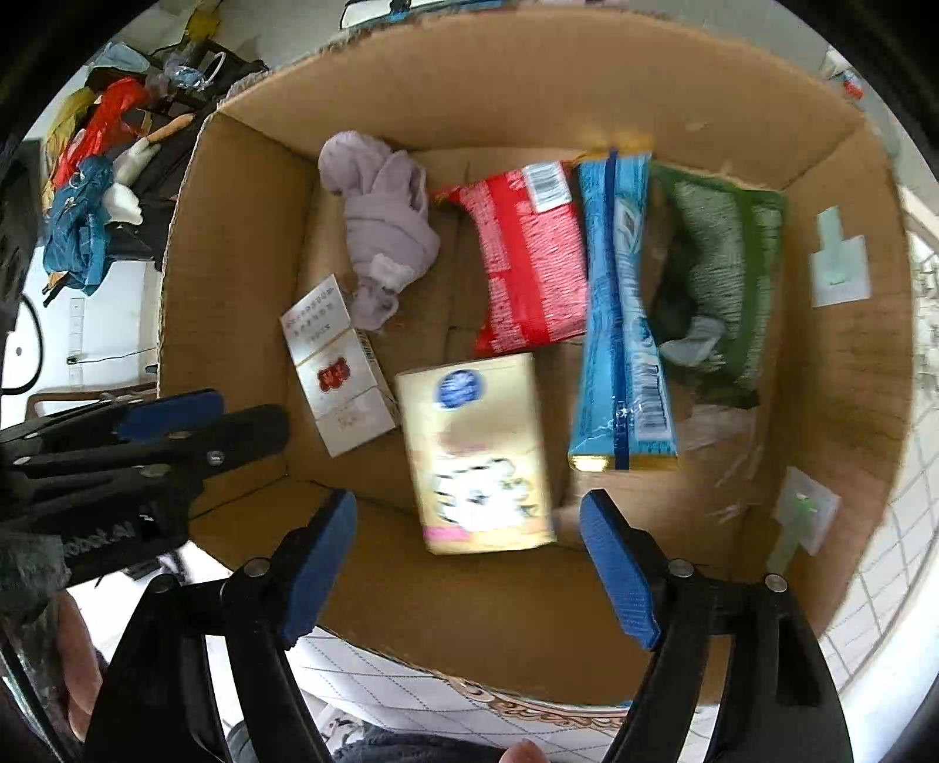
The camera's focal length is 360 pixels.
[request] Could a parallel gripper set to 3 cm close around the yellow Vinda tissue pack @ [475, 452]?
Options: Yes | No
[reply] No
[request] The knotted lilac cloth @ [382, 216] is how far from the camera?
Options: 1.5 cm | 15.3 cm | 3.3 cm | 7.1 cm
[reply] 15.3 cm
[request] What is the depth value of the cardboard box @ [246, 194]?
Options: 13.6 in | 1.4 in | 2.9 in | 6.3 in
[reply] 6.3 in
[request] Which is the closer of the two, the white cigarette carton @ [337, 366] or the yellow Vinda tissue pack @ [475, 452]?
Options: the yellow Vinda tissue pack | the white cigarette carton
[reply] the yellow Vinda tissue pack
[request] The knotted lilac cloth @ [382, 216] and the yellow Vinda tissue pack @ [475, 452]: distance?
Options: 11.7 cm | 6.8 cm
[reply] 11.7 cm
